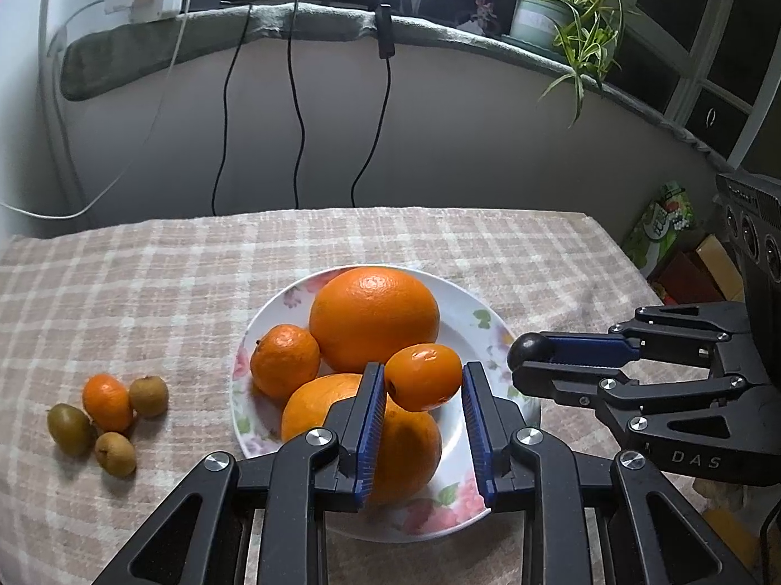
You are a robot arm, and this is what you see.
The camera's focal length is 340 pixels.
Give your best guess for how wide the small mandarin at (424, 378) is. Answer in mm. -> approximately 26 millimetres
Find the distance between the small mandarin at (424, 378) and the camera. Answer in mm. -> approximately 110 millimetres
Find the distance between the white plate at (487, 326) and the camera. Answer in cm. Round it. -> approximately 23 centimetres
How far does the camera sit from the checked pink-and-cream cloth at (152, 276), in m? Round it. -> approximately 0.22 metres
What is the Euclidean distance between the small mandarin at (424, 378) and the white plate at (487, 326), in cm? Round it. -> approximately 13 centimetres
